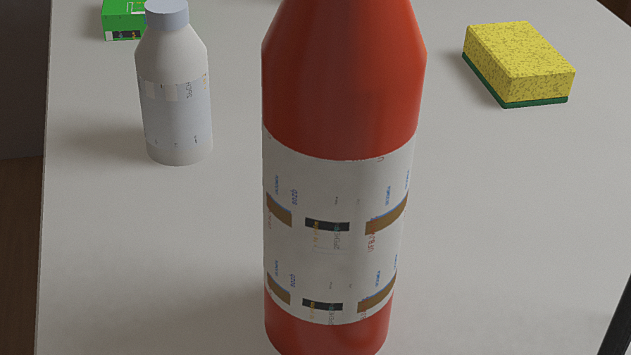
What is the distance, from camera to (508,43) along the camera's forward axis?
674 millimetres

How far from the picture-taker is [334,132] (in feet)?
1.054

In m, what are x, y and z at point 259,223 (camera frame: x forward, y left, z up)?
(0.520, 0.039, -0.032)

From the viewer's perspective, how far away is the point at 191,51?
52.2 cm

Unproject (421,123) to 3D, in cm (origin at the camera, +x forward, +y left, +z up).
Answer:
(62.8, -9.0, 4.6)

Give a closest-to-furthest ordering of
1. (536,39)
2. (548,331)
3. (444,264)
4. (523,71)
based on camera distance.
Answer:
(548,331), (444,264), (523,71), (536,39)

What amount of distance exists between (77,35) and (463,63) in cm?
38.0

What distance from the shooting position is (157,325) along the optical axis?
0.445 meters

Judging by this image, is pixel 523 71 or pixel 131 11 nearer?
pixel 523 71

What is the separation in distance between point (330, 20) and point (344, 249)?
11.8 centimetres

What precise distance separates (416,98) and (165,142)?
10.77 inches

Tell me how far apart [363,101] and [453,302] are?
20.3cm

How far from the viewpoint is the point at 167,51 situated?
51.5cm

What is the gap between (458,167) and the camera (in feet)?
1.902

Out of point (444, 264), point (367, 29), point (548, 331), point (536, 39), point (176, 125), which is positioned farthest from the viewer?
point (536, 39)

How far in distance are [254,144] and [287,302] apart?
221 millimetres

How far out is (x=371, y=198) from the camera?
0.348m

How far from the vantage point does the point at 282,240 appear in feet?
1.229

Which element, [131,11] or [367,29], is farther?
[131,11]

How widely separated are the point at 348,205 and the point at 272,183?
0.041m

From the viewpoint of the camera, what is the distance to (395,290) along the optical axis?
474 millimetres

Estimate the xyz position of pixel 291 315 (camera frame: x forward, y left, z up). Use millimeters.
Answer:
(403, 13, -75)

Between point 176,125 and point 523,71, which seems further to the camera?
point 523,71
